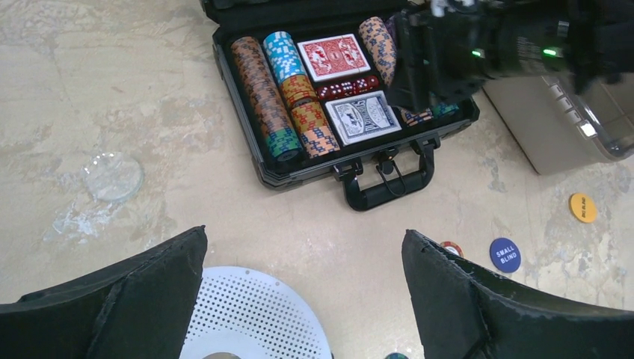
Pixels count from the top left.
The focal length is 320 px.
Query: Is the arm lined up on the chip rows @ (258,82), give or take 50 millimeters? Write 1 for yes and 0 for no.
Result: 0
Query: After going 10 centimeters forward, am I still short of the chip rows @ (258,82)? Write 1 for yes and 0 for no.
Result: 1
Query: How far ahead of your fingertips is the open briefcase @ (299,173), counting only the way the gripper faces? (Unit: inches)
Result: 6 inches
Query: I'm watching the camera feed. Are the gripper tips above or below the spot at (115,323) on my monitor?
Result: above
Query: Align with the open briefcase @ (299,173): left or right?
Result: left
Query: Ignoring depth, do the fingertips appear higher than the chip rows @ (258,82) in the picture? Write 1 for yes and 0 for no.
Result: 0
